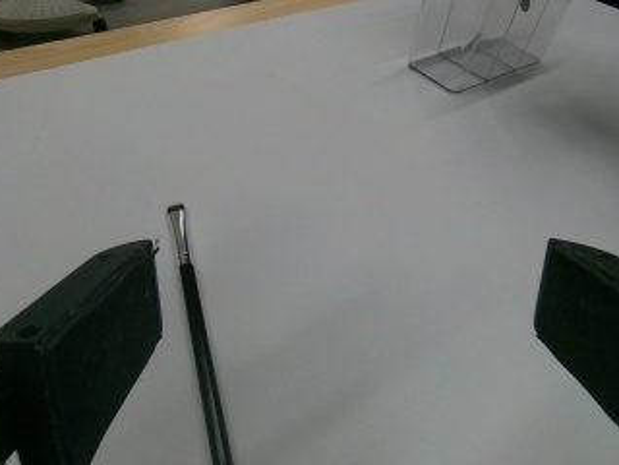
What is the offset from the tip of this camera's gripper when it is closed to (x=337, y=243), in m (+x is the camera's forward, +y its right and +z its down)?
(0.124, 0.008, -0.002)

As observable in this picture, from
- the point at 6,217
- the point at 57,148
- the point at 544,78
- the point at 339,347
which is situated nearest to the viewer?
the point at 339,347

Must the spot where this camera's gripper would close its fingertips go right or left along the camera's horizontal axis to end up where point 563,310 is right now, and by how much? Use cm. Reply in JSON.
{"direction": "right", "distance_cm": 4.6}

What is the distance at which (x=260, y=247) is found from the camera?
0.232 meters

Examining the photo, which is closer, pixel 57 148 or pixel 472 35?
pixel 57 148

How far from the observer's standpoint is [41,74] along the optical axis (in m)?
0.334

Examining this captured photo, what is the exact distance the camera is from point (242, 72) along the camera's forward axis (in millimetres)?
354

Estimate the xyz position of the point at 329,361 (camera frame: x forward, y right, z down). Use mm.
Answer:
(191, 9, 58)

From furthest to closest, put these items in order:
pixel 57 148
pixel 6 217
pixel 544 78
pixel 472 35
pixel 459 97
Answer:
pixel 544 78 → pixel 459 97 → pixel 472 35 → pixel 57 148 → pixel 6 217

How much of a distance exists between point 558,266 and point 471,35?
0.937 ft

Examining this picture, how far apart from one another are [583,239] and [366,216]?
5.13 inches

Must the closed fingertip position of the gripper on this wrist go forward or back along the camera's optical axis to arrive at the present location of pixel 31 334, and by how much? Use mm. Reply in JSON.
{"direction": "back", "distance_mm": 54}

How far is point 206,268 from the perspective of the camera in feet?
0.722

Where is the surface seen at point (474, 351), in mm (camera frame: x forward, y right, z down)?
(198, 78, 56)

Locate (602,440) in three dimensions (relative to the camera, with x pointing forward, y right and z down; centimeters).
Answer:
(17.5, 12.2, 8.7)

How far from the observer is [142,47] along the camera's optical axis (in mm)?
410

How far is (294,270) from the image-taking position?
223mm

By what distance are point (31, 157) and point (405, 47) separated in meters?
0.330

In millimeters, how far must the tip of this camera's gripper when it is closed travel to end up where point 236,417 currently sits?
98

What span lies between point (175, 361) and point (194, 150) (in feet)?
0.495

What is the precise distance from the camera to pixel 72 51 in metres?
0.401

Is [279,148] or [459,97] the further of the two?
[459,97]

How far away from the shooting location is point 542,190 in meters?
0.278

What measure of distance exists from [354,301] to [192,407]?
0.090 m

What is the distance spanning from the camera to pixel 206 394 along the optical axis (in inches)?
6.91

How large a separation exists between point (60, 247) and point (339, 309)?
152 millimetres

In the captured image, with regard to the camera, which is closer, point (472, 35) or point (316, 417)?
point (316, 417)
